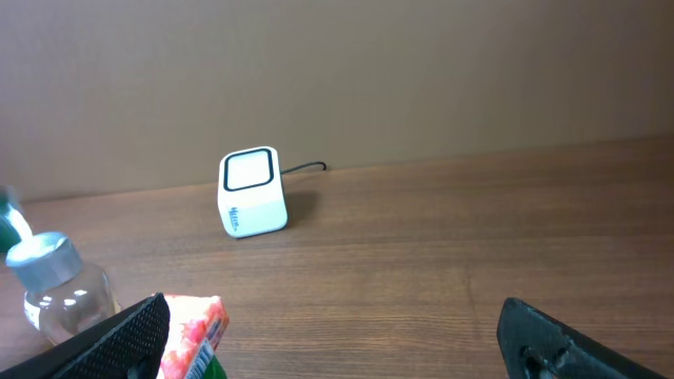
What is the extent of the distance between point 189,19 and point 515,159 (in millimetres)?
571

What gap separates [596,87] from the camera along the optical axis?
0.53m

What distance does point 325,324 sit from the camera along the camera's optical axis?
0.32 meters

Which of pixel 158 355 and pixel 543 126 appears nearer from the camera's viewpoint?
pixel 158 355

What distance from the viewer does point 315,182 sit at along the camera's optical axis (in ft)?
1.96

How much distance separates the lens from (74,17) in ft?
1.82

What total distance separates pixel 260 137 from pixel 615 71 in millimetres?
578

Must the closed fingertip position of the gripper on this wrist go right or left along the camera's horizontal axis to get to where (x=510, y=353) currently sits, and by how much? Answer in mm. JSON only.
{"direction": "right", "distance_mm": 47}

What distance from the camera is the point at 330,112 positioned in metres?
0.59

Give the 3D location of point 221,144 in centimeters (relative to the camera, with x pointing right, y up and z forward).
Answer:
(-20.9, 8.2, 63.7)

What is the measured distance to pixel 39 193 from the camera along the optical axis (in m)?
0.73

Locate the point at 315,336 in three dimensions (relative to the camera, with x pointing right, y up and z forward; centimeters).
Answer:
(-1.7, -13.4, 30.9)

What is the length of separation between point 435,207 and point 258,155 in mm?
269

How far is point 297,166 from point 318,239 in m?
0.23

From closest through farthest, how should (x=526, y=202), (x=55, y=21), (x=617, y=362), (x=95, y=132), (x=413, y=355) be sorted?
(x=617, y=362) < (x=413, y=355) < (x=526, y=202) < (x=55, y=21) < (x=95, y=132)

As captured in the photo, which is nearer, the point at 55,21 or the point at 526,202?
the point at 526,202

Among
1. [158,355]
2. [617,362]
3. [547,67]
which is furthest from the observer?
[547,67]

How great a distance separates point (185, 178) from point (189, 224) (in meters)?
0.17

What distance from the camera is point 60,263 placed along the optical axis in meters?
0.20

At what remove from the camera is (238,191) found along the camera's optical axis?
46.6 centimetres

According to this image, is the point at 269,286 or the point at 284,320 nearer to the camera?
the point at 284,320

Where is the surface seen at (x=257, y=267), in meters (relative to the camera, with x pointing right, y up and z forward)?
(-0.092, -0.096, 0.413)

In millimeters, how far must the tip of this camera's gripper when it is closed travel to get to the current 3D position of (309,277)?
296

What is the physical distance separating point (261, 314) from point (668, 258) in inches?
15.59

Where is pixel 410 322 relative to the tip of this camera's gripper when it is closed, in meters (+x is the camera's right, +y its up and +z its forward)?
(0.069, -0.085, 0.210)

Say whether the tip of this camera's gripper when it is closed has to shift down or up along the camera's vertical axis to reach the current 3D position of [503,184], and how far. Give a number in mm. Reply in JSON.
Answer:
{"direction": "up", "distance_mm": 40}

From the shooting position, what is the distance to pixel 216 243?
1.556 ft
